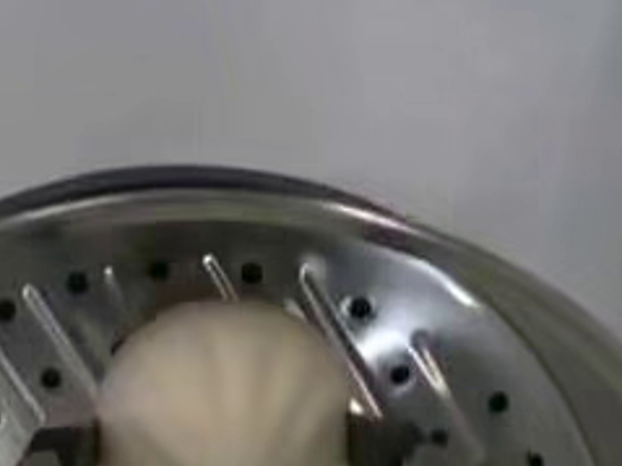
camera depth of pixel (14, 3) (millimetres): 373
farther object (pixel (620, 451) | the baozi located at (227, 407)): pixel (620, 451)
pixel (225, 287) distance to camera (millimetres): 261
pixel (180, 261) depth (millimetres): 260
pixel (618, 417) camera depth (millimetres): 278
